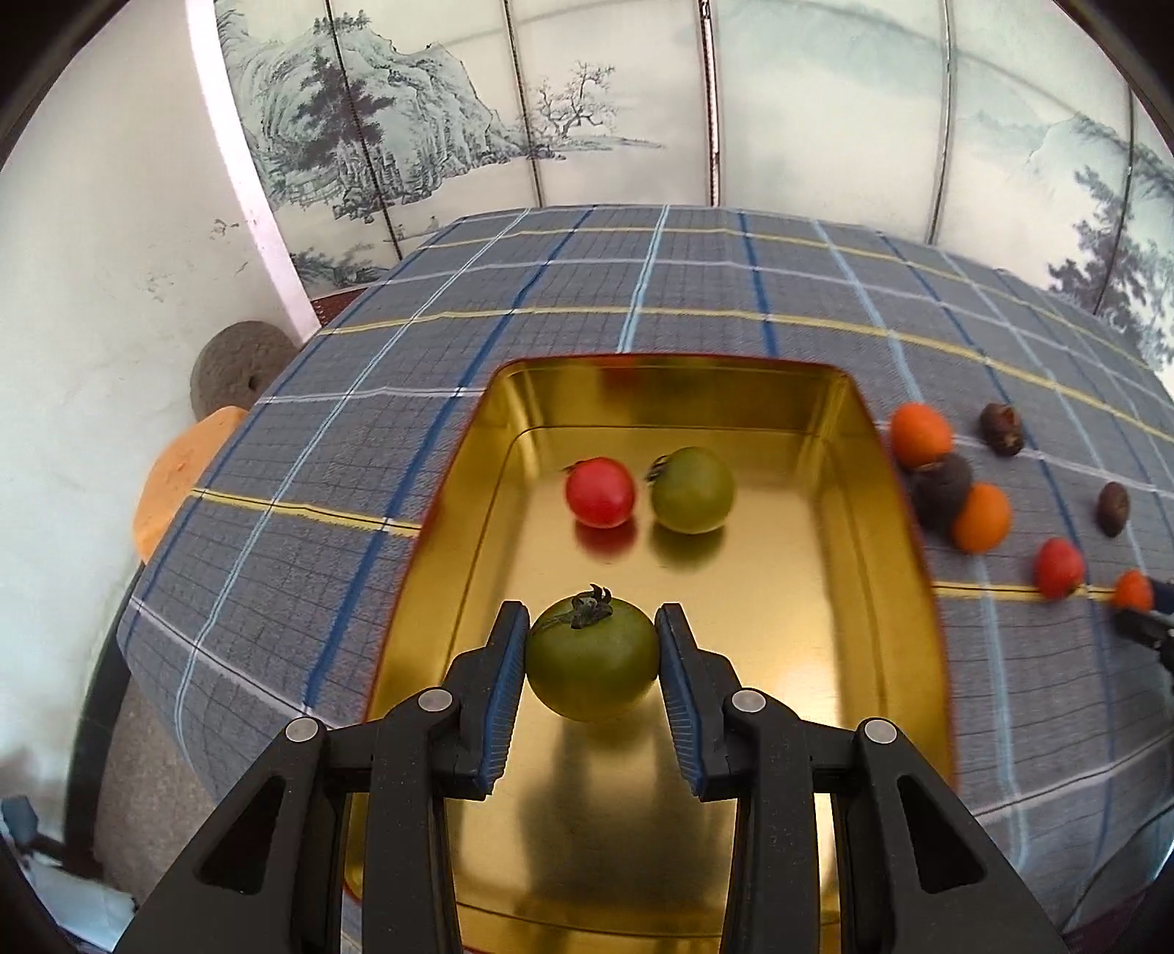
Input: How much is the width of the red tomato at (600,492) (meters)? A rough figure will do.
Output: Approx. 0.03 meters
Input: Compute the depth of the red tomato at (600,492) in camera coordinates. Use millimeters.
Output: Approx. 188 millimeters
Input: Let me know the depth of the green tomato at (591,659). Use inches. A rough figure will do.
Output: Approx. 4 inches
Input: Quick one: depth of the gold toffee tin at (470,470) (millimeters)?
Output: Approx. 189 millimeters
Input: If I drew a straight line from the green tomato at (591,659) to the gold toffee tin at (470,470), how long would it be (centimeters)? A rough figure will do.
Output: Approx. 11 centimeters
